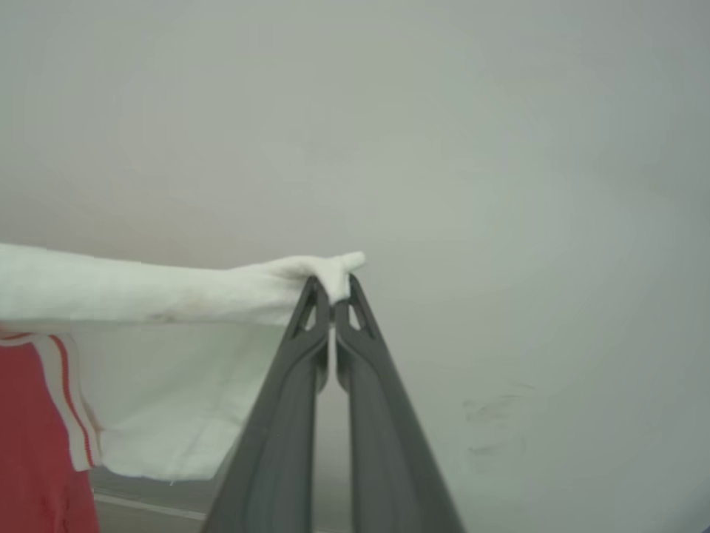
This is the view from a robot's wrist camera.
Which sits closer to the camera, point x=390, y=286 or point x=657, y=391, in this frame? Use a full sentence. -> In the comparison between point x=390, y=286 and point x=657, y=391, the closer to the camera is point x=390, y=286.
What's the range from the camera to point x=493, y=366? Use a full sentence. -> The scene depth at point x=493, y=366 is 48.5 centimetres.
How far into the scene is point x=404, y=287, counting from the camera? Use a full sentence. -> The range from the camera to point x=404, y=287 is 42.6 centimetres.
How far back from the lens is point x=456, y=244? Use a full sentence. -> Point x=456, y=244 lies at roughly 40.5 centimetres from the camera.
